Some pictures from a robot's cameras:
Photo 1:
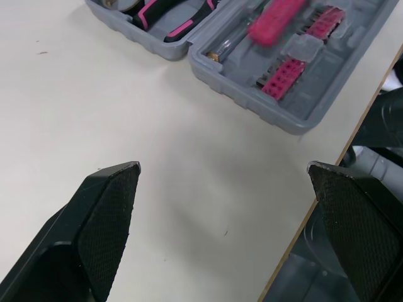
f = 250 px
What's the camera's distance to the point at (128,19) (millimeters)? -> 230 millimeters
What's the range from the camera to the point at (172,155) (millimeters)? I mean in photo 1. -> 189 millimeters
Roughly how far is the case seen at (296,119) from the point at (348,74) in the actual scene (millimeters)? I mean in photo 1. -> 67 millimeters
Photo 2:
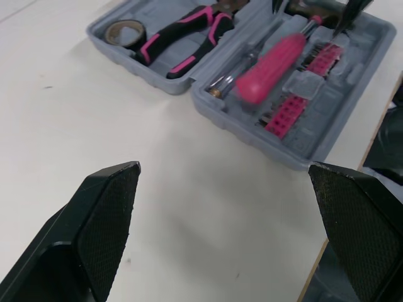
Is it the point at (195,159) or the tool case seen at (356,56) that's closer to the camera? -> the point at (195,159)
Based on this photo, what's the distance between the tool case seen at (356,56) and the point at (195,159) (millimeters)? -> 189 millimeters
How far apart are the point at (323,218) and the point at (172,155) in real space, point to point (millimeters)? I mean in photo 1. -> 120 millimeters
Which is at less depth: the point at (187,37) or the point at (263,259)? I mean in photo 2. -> the point at (263,259)
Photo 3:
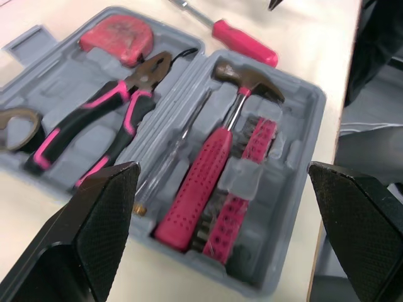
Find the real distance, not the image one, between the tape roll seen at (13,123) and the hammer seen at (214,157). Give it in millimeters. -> 161 millimeters
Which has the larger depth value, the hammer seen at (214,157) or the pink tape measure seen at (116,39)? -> the pink tape measure
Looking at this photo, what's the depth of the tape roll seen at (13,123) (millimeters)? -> 193 millimeters
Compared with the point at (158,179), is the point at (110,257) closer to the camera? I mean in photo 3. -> yes
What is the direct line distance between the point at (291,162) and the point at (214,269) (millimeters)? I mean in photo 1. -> 94 millimeters
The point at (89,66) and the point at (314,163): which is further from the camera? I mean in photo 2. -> the point at (89,66)
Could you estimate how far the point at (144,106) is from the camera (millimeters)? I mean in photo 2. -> 221 millimeters
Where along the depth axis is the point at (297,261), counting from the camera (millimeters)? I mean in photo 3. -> 178 millimeters
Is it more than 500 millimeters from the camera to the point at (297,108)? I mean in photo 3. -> no
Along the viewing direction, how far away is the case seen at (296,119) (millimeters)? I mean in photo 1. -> 178 millimeters
